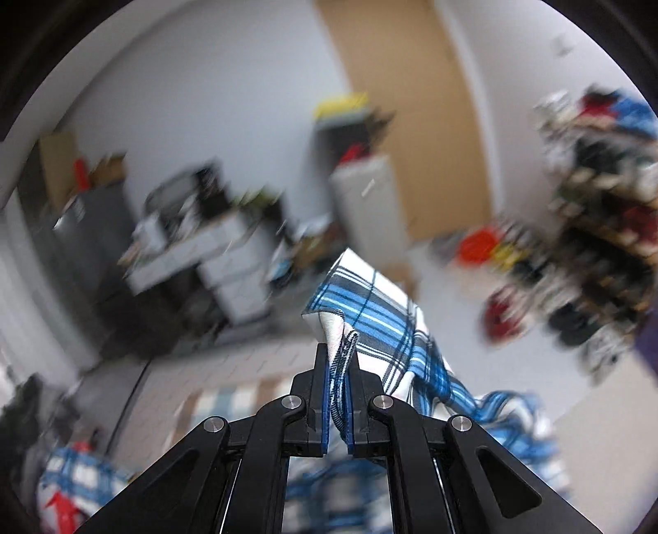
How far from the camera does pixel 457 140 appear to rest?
1420mm

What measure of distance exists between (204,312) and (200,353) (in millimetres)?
296

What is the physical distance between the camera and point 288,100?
4.208 ft

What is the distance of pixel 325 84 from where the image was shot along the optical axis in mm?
1238

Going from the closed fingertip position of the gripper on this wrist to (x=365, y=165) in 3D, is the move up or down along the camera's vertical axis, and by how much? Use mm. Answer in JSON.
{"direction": "up", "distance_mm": 597}

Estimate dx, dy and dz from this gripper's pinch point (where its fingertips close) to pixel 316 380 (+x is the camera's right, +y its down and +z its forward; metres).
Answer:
(-0.009, 0.002, -0.033)

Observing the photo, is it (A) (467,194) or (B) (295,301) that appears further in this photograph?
(A) (467,194)

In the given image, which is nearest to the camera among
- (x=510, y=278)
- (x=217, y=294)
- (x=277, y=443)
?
(x=277, y=443)

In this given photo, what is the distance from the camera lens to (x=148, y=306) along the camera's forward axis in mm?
1513

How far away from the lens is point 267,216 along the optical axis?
1.44 metres

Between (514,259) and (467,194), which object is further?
(467,194)

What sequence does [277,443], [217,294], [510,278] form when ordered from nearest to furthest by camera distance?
1. [277,443]
2. [510,278]
3. [217,294]

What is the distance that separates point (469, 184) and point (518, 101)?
30.24 inches

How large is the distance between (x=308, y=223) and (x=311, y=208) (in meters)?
0.11

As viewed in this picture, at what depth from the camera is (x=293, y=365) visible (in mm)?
1128

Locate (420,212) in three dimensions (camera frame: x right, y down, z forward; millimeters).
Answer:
(595, -506, 1694)

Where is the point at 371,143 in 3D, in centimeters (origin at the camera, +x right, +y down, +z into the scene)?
(17.7, -71.9, 116.5)

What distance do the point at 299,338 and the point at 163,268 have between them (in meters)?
0.96

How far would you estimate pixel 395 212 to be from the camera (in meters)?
1.23

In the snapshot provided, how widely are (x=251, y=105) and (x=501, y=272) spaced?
5.927 ft

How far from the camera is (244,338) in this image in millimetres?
1448

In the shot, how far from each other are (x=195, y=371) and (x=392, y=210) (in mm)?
1455

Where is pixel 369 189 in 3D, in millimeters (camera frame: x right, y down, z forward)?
(161, -458, 1174)

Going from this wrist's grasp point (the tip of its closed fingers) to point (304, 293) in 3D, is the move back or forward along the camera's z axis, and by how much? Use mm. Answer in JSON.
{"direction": "forward", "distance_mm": 1039}

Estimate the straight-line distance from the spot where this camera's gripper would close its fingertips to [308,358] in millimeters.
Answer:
1064

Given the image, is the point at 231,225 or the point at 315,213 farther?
the point at 315,213

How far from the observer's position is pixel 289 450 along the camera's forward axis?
69 millimetres
